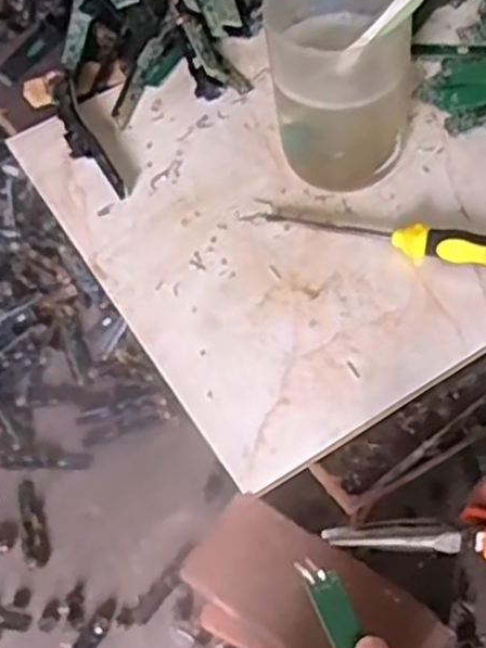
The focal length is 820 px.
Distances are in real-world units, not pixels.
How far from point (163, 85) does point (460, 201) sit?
0.206 metres

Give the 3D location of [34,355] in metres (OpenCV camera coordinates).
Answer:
(-0.236, 0.038, 0.961)

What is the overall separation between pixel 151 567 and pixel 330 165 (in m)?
0.504

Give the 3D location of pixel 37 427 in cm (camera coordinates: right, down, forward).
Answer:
(-22.5, 11.5, 92.2)

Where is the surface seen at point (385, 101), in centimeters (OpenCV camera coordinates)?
(7.8, -12.0, 45.6)

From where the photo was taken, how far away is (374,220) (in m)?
0.481

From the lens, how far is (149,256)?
47.9 cm

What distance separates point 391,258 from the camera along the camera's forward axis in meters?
0.462

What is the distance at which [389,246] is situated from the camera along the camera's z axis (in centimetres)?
46.5

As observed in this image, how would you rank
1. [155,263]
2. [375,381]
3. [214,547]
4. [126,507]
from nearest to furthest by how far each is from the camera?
[375,381], [155,263], [214,547], [126,507]

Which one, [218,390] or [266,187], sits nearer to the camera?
[218,390]

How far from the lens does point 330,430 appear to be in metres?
0.410

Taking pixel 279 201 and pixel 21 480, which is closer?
pixel 279 201

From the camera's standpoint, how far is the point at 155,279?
0.470m

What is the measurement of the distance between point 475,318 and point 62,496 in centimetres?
57.9

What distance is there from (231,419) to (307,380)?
45 millimetres

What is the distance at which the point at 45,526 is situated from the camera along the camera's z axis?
86.3 centimetres

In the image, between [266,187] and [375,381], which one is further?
[266,187]

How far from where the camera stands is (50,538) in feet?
2.809

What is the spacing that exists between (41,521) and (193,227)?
1.618 feet

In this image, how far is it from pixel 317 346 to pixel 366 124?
0.129m

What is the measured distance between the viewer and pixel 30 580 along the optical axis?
2.708 ft

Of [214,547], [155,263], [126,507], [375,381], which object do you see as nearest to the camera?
[375,381]
